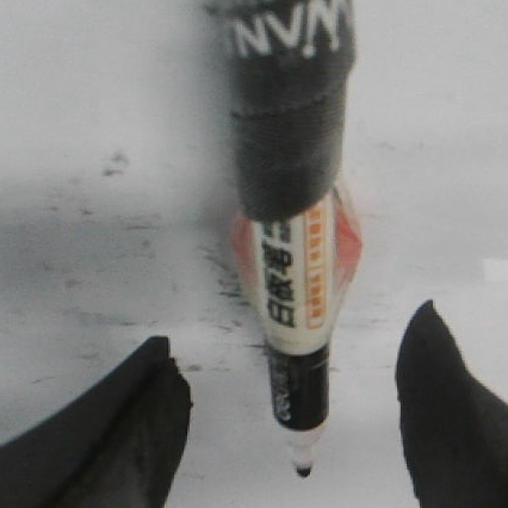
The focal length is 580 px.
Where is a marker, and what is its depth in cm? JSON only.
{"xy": [289, 36], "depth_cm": 8.5}
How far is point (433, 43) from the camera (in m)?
0.111
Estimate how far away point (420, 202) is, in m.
0.133
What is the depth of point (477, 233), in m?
0.138
